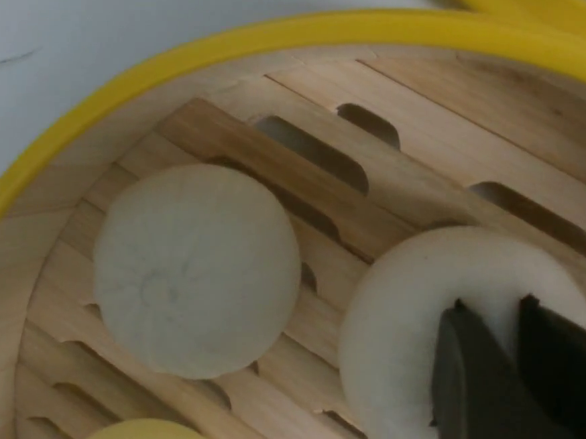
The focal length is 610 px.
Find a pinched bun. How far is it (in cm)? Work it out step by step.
Position in the image: (402, 331)
Edges: (343, 390), (548, 254)
Size in the image = √((548 - 343)² + (390 - 254)²) = 246 px
Real size ≈ 5.5 cm
Depth = focal length · real size / size in the image = 610 · 5.5 / 246 = 13.6 cm
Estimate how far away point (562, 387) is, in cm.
9.0
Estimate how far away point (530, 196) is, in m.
0.15
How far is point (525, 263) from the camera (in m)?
0.13
